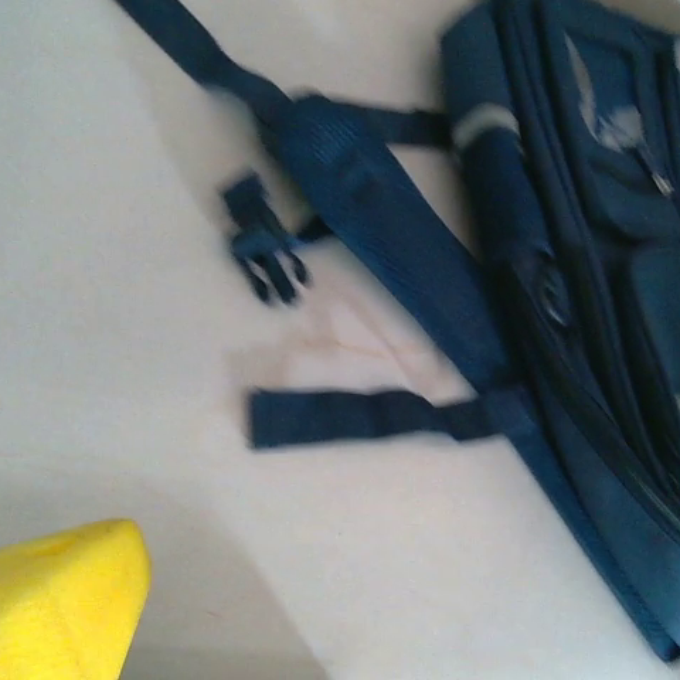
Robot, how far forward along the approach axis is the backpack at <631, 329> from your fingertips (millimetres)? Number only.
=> 202
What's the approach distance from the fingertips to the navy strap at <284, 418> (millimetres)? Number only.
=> 123
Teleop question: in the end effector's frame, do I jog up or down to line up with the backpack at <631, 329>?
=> down
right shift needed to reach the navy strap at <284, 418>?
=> nope
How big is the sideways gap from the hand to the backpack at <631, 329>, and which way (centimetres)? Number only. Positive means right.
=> 11.1
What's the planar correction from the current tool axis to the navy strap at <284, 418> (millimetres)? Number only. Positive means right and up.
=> -58, -62
